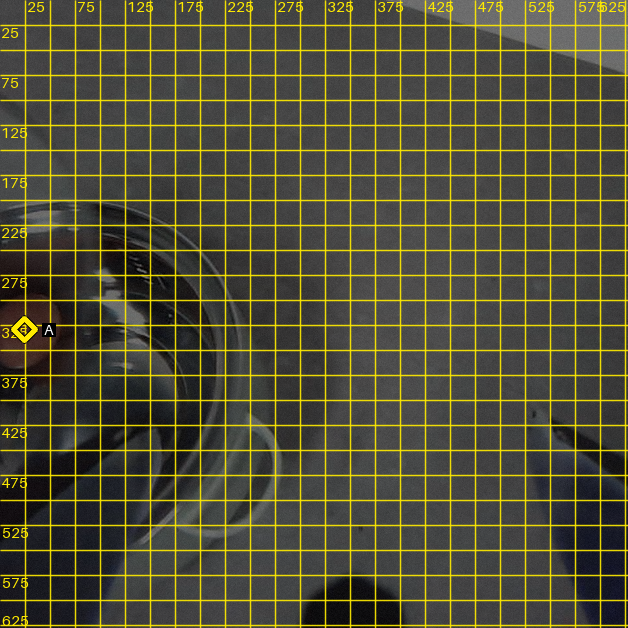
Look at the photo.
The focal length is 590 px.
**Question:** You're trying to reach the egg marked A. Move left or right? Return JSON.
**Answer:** {"estimate": "left"}

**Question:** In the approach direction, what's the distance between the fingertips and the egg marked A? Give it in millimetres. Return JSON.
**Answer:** {"estimate_mm": 260}

